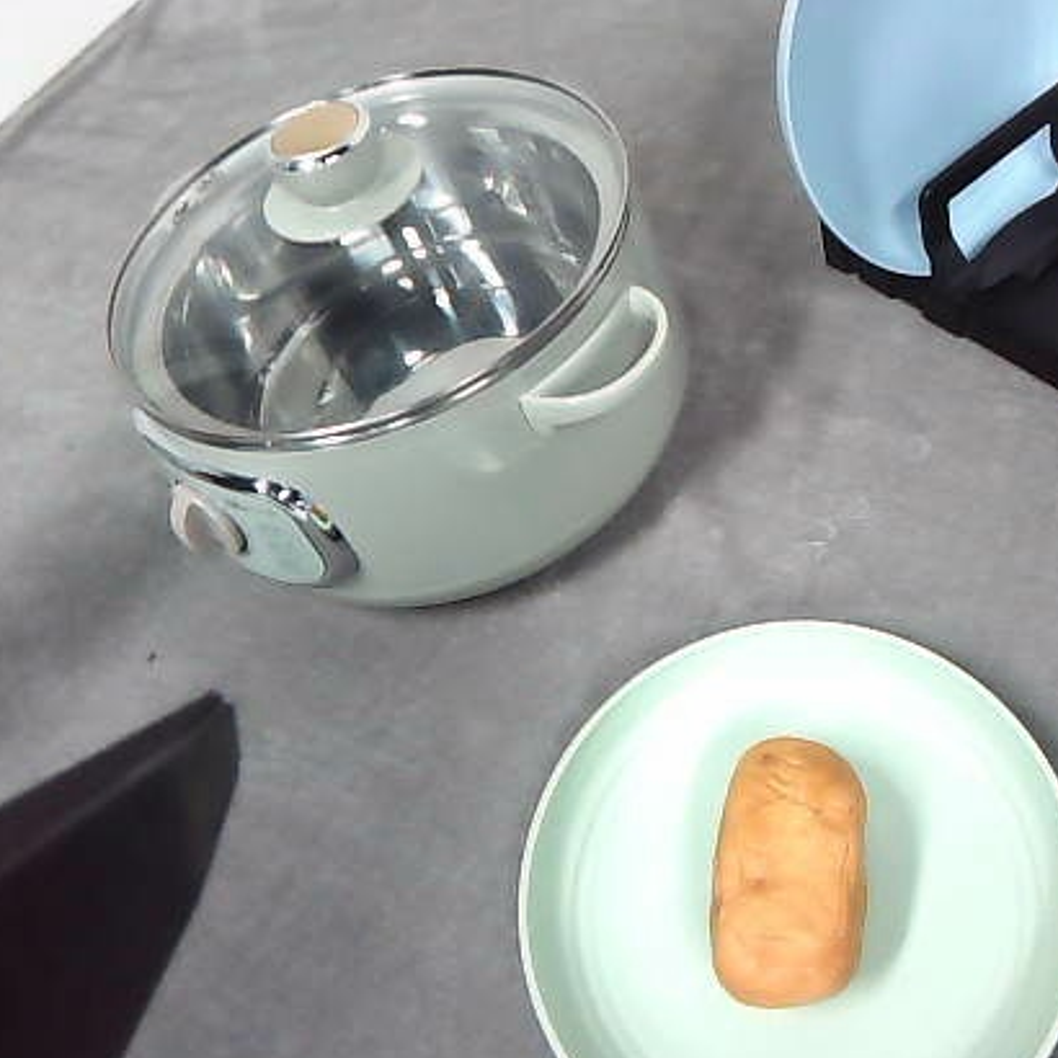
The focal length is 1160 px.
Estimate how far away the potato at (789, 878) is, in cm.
37.6
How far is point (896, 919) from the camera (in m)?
0.415
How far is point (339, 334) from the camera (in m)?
0.598
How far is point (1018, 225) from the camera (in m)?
0.593
